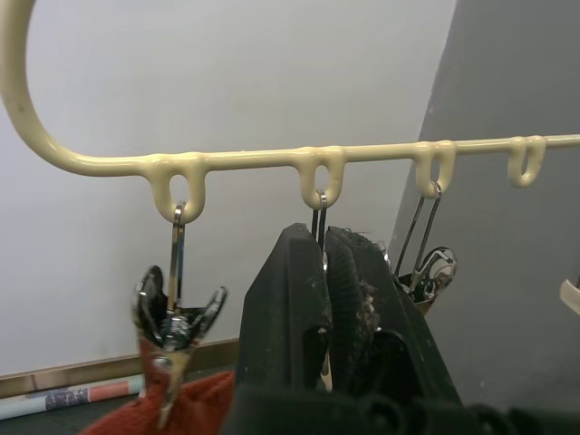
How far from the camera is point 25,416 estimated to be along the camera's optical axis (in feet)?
2.82

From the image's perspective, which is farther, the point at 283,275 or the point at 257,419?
the point at 283,275

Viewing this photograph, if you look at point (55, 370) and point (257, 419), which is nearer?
point (257, 419)

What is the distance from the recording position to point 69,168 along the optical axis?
111mm

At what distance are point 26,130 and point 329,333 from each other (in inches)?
4.15

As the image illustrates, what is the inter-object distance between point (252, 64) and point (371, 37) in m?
0.24

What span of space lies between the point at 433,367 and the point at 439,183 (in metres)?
0.12

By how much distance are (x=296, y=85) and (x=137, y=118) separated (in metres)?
0.30

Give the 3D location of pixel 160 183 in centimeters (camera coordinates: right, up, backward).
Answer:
(-4.3, 1.2, -11.8)

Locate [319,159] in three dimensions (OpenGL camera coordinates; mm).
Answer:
(10, 20, -125)

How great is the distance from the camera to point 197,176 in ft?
0.39

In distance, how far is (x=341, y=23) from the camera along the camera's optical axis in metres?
0.65

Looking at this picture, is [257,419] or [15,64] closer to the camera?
[257,419]

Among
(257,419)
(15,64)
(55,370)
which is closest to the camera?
(257,419)

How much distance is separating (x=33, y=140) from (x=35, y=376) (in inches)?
38.07

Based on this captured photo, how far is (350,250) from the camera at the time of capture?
8.1 centimetres

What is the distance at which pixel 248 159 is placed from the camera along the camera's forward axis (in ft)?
0.41

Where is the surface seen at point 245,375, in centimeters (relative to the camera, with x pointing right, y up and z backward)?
(-0.8, -2.7, -6.2)

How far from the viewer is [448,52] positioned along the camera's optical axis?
2.421 ft

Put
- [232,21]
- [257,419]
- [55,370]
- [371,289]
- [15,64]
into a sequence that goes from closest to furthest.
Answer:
[257,419] < [371,289] < [15,64] < [232,21] < [55,370]

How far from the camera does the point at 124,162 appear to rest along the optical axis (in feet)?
0.38

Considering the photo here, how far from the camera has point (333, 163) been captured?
128 millimetres

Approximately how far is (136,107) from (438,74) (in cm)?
61.8
